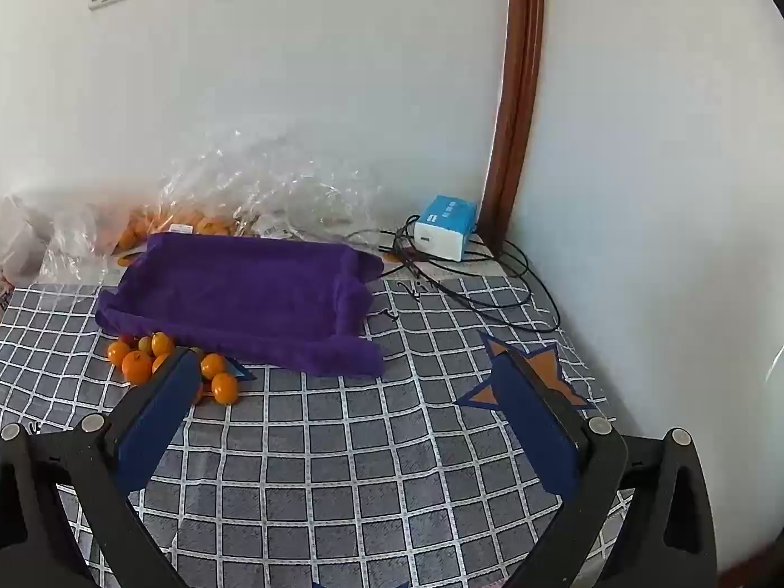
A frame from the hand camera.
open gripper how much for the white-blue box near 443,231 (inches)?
approx. 3.7 in
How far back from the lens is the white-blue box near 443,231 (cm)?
approx. 56.2 cm
